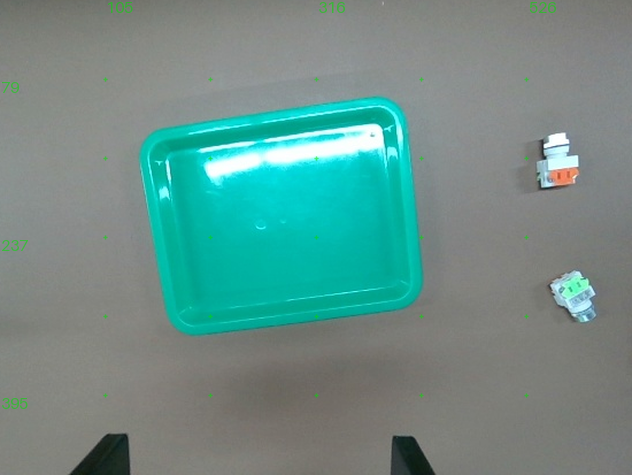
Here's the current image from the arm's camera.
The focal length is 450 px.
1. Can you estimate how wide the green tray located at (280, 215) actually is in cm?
33.2 centimetres
